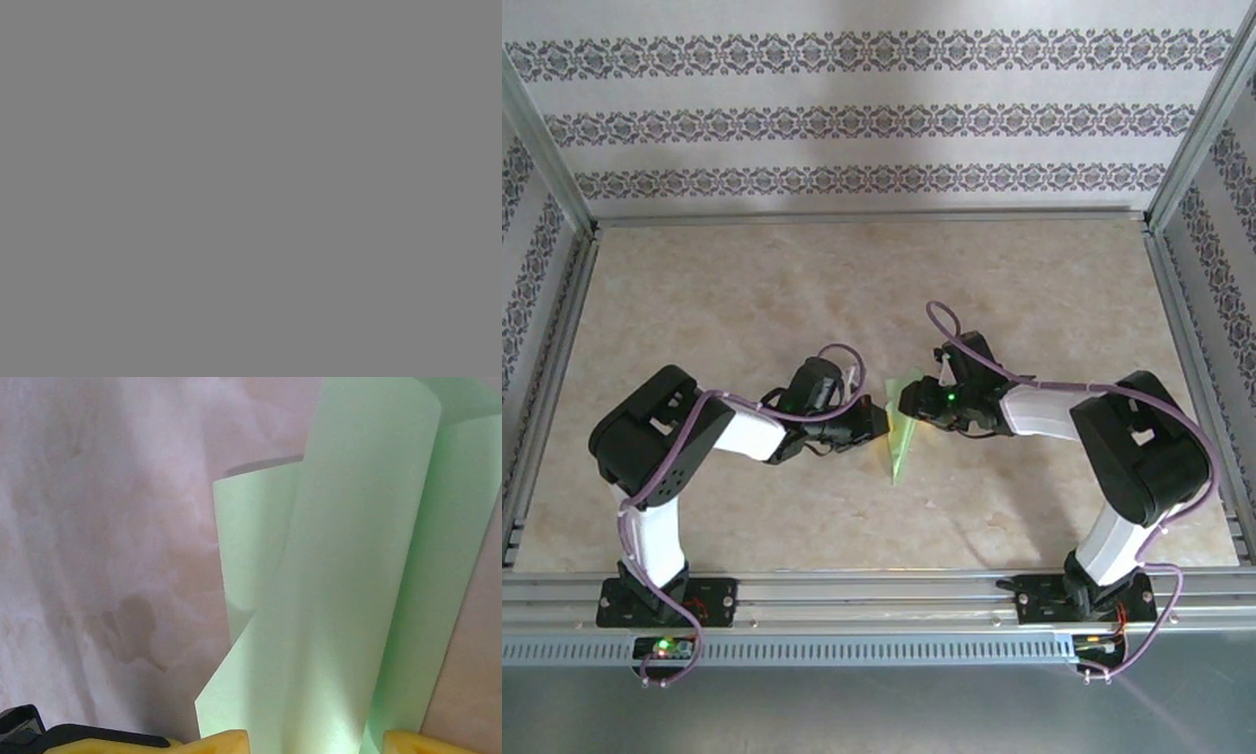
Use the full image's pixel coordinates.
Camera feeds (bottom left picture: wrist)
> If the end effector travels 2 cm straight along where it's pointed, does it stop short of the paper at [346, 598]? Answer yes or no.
No.
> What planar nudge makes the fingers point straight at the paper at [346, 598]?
Right 0.6 cm, then up 3.4 cm.
